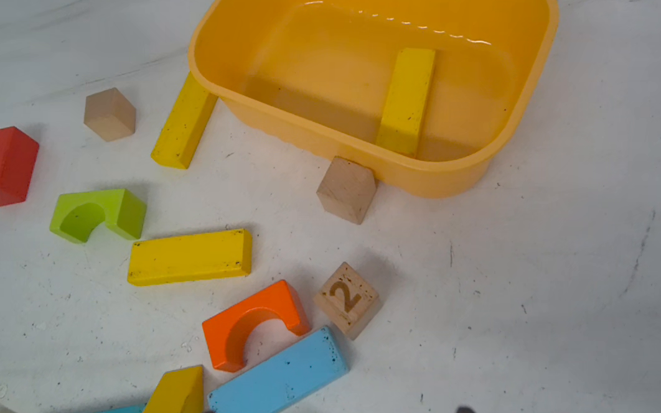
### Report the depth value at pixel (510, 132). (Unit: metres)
0.238

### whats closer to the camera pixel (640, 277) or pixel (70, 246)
pixel (640, 277)

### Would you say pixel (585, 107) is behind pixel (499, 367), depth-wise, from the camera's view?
Yes.

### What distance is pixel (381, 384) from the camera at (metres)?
0.262

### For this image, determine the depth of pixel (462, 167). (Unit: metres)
0.234

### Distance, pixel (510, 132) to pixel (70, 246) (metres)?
0.346

